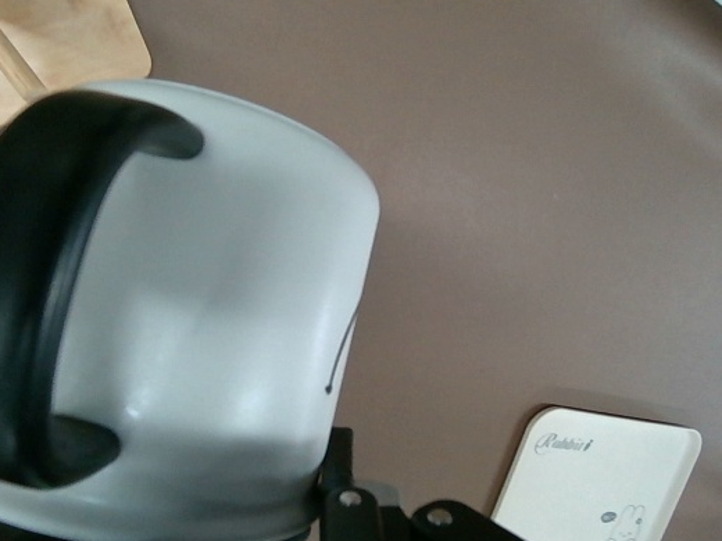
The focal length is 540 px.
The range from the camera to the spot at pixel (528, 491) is 0.623 meters.
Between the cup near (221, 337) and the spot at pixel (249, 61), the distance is 0.340 meters.
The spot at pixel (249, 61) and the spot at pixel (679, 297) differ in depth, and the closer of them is the spot at pixel (249, 61).
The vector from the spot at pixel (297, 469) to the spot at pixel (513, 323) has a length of 0.472 meters.
